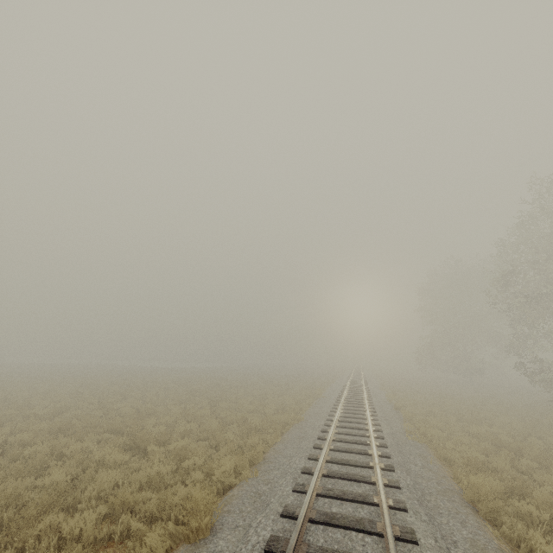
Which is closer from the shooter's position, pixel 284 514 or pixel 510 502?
pixel 284 514

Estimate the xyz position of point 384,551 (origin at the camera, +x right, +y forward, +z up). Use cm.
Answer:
(182, 464, -462)

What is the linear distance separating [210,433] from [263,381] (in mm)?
19496

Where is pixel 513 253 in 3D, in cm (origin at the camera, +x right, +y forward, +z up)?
(1984, 2312, 192)

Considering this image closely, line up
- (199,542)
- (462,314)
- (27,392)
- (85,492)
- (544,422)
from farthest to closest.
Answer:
(462,314) > (27,392) > (544,422) > (85,492) > (199,542)

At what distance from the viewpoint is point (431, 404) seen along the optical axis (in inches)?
797

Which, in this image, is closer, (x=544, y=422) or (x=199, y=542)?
(x=199, y=542)

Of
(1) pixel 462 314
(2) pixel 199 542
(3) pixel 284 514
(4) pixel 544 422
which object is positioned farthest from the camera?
(1) pixel 462 314

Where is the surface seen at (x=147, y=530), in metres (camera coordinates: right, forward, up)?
(-2.49, 5.33, -4.90)

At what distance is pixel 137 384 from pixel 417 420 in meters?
22.1

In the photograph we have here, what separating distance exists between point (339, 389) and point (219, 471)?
66.2ft

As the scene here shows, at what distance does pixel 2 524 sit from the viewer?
5801mm

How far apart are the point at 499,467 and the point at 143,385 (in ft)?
83.6

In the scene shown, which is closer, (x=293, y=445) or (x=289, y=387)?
(x=293, y=445)

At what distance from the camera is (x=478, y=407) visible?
2030 centimetres

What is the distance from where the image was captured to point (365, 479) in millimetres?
7152

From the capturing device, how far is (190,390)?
23.2 meters

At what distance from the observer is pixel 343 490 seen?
6562 millimetres

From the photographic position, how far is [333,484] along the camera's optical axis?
22.9ft

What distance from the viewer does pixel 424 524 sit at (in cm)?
550
